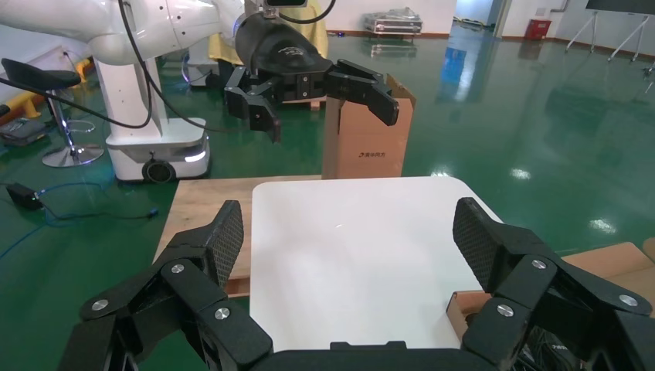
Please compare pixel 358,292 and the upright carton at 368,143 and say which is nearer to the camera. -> pixel 358,292
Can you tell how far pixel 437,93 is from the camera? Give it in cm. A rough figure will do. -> 370 centimetres
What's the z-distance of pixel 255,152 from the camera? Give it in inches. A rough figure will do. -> 102 inches
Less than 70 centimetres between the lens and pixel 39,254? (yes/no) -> no
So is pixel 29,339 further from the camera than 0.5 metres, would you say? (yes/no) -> yes
